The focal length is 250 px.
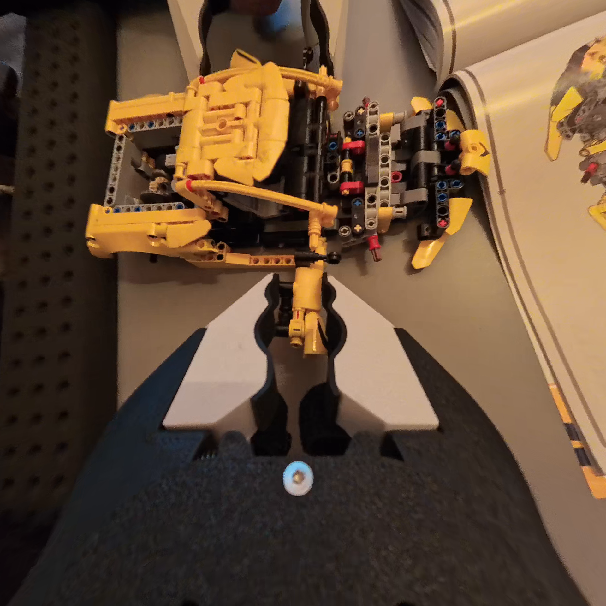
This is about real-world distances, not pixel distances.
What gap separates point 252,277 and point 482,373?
0.535 ft

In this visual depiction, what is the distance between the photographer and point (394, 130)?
0.592 feet

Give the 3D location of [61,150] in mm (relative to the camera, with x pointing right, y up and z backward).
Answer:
(-217, 136, -228)

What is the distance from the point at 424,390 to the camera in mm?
71

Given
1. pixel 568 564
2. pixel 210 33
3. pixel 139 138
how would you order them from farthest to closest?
1. pixel 210 33
2. pixel 139 138
3. pixel 568 564

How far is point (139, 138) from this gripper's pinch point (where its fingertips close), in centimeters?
15.8

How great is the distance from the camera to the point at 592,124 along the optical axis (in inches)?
5.55

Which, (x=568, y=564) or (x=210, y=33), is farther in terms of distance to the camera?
(x=210, y=33)

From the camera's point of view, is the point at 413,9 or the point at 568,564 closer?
the point at 568,564

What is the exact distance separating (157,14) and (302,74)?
25.0 cm

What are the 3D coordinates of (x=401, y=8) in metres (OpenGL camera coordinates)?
(0.078, 0.233, -0.201)

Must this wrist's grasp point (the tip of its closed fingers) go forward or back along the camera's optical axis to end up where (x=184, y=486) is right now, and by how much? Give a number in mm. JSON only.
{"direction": "back", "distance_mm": 104}

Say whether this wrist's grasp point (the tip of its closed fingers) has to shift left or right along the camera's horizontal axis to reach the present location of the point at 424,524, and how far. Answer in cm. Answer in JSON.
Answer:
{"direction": "right", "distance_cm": 2.2}

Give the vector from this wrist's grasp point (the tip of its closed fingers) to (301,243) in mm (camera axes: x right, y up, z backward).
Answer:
(0, 26, -26)

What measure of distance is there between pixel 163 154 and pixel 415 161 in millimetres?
178

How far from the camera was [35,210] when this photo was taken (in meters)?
0.223

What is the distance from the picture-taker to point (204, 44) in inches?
5.94

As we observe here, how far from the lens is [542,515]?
13.5cm

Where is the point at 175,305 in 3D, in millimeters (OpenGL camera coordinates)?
(-102, -2, -203)

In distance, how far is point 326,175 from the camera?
16.4 centimetres

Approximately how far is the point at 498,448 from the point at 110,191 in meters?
0.243

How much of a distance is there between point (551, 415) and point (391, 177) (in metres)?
0.164

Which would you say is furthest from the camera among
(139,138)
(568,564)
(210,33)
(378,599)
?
(210,33)

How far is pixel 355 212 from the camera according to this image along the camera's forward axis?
15.3cm

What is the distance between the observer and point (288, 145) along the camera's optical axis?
0.501 ft

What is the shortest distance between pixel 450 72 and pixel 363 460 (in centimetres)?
23.8
